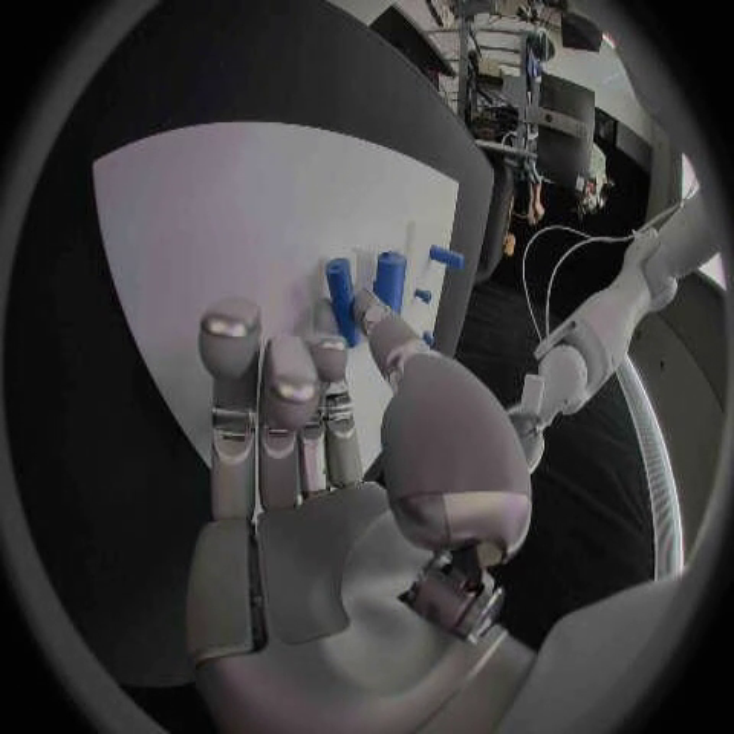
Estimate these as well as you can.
Query: what is distance of the board at column 199, row 230 to the camera
A rough figure will do.
Result: ~3in.
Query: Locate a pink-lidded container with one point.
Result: I don't see any pink-lidded container in this image.
Query: Point to a blue cylinder.
Result: column 341, row 298
